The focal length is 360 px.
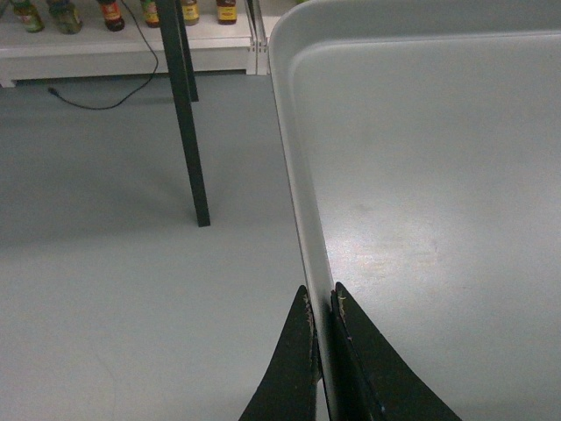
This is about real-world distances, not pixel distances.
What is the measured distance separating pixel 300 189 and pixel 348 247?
2.4 cm

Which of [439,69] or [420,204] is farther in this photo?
[439,69]

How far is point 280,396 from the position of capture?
0.063 m

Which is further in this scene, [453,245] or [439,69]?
[439,69]

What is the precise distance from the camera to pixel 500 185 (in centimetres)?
12.2

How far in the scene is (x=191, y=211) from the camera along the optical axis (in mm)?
1088

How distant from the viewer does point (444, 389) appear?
0.093 m

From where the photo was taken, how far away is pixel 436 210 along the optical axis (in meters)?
0.117

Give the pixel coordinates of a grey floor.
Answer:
(132, 281)

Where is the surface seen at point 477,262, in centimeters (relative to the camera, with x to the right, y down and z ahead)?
(6.0, 1.4, 10.8)

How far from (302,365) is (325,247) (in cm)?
4.6

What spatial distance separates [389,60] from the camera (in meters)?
0.147

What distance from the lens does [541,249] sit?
11.2 centimetres

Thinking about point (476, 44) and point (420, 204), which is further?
point (476, 44)

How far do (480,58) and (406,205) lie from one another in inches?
3.24

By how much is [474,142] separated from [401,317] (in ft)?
0.243

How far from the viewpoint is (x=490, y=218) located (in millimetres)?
116

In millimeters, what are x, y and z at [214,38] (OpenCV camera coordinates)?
(-258, -655, 1287)
